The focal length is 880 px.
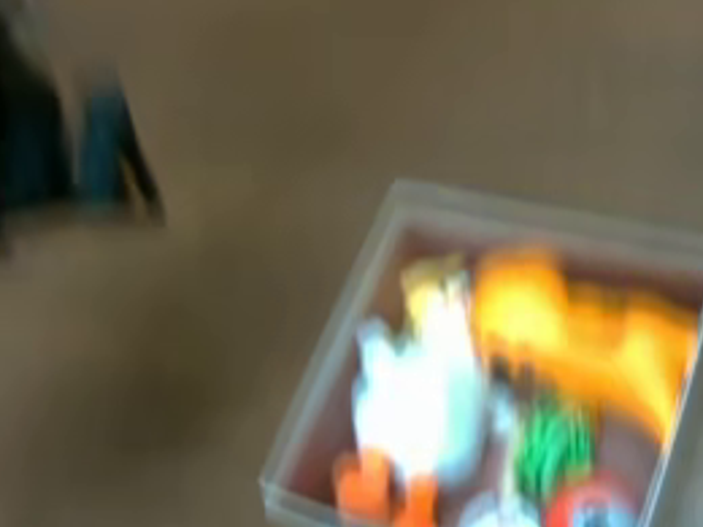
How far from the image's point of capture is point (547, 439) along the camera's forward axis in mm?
483

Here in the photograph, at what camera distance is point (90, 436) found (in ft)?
2.128

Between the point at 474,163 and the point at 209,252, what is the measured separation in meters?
0.217

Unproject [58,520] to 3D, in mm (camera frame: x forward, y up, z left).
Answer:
(622, -180, 204)

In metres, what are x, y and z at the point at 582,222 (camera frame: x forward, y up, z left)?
(0.586, 0.027, -0.157)

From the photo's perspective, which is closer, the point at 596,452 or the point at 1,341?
the point at 596,452

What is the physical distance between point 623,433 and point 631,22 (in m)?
0.332

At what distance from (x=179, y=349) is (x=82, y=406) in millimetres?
85

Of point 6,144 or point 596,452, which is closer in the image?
point 6,144

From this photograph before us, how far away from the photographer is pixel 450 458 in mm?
481

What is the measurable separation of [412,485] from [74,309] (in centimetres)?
35.6

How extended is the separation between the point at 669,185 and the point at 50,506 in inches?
19.07

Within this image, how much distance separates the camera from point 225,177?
736mm

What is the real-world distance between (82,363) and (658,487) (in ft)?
1.437

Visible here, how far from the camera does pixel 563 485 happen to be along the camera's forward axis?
47.6 cm

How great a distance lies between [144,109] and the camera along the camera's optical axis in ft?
2.690

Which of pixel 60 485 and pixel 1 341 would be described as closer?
pixel 60 485

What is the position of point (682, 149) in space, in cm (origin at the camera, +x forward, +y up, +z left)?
(58.6, 7.7, -22.6)

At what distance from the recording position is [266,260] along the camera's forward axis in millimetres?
674

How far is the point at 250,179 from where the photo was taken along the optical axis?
723 mm

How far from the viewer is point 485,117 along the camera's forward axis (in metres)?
0.665

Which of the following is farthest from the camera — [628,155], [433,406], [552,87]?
[552,87]

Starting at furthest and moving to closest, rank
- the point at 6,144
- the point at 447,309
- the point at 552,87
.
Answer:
the point at 552,87, the point at 447,309, the point at 6,144
